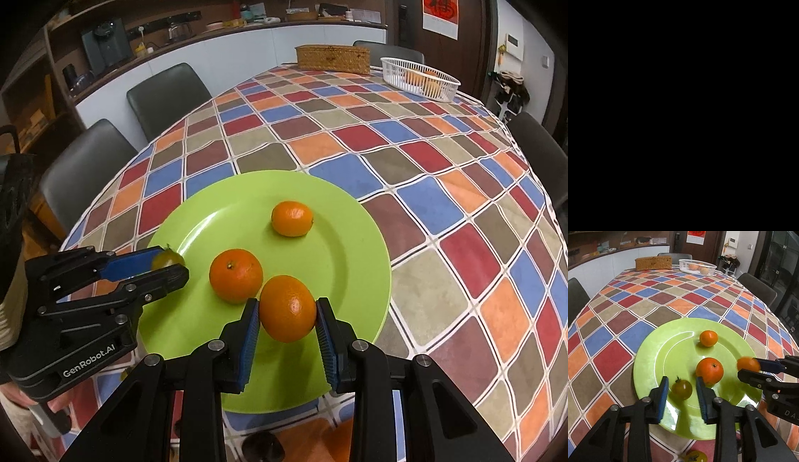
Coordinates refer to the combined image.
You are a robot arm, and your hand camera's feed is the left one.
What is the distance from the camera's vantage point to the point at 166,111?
2.336 ft

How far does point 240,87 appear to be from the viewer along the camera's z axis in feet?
1.768

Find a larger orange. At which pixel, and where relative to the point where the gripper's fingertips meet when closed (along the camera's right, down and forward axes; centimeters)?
(237, 275), offset (-3.6, -1.5, 1.7)

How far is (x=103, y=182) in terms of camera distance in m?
0.532

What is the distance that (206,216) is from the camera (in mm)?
212

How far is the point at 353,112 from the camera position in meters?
0.341

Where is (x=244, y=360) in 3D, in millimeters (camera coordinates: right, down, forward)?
(-16, 43, 73)

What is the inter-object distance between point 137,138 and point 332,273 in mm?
1005

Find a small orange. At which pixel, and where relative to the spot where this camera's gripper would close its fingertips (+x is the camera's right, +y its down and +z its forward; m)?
[292,218], offset (0.003, -0.058, 0.046)

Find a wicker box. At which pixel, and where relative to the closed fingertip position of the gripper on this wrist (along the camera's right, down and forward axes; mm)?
[332, 58], offset (149, -657, 395)

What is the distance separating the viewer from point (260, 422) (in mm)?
116

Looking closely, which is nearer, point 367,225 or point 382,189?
point 367,225

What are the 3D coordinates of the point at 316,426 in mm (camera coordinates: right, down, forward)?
(20, 124, 112)

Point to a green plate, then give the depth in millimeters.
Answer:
(341, 256), 172 millimeters

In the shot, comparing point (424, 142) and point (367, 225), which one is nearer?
point (367, 225)

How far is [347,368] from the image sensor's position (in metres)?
0.068

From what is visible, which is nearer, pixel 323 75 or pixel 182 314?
pixel 182 314

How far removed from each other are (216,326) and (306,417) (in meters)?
0.097

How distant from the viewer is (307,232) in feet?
0.635

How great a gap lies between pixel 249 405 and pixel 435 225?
9.00 inches

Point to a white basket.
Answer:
(419, 77)

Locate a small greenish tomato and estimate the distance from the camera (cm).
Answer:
(167,258), 14.9 cm
